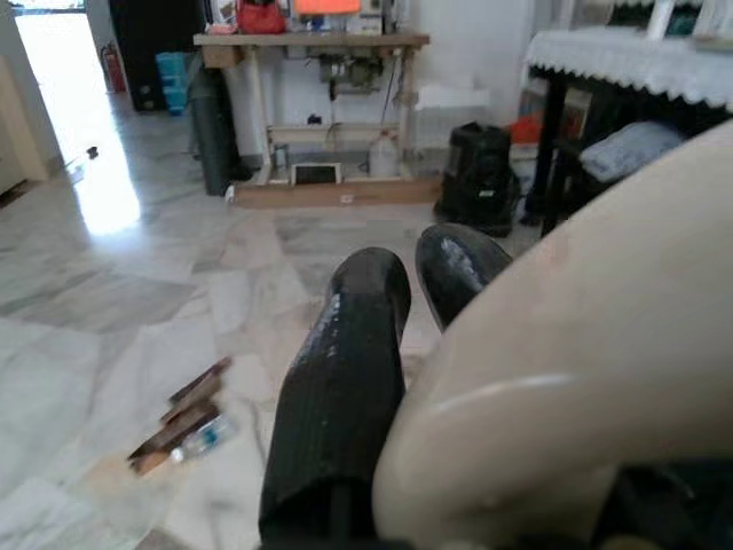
Operator: Which is the more distant of the point at (124, 397) and the cream dustpan handle at (573, 367)?
Robot: Farther: the point at (124, 397)
Operator: please estimate depth for the point at (223, 528)
Robot: Estimated at 864 mm.
Operator: How long would a straight line from the cream dustpan handle at (573, 367) to the point at (223, 528) be?
Robot: 976 mm or so.
Operator: Nearer to camera: the point at (558, 369), or the point at (165, 520)?
Robot: I'd say the point at (558, 369).
Operator: Which one is closer up, the point at (217, 501) or the point at (157, 401)?
Robot: The point at (217, 501) is in front.
